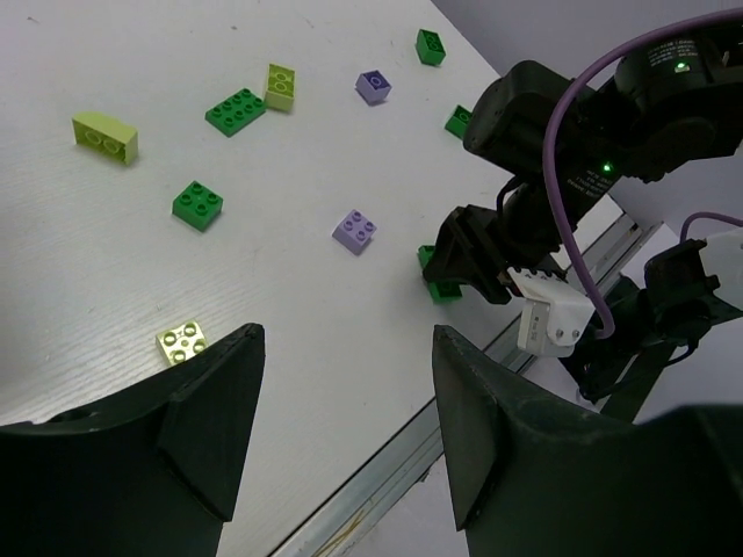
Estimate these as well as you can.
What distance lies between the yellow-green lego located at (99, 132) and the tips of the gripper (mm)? About 356 millimeters straight-line.
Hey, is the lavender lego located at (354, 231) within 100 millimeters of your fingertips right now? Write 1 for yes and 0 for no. 0
